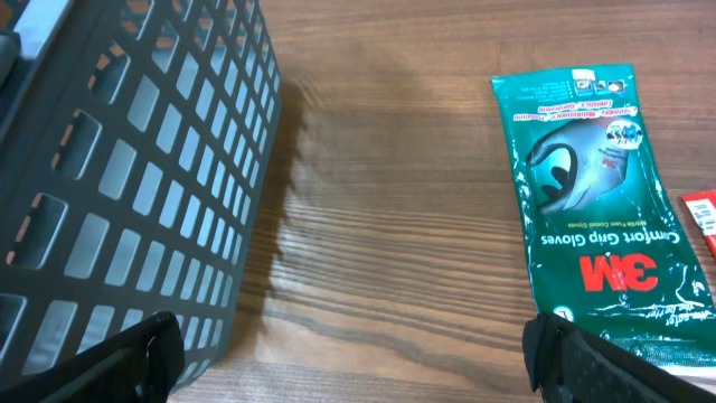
Direction in the image for moving the green packet at [618, 279] to the grey basket at [140, 108]? Answer up or down. Up.
Horizontally speaking, would a leftward step take the gripper toward the green packet at [618, 279]? No.
Tell me: left or right, which way does the grey basket at [140, 108] have to move in this photo to be in line with the gripper? Right.
Against the green packet at [618, 279] as a reference, what is the depth of the grey basket at [140, 108] relative to the camera? Answer farther or closer. Closer.
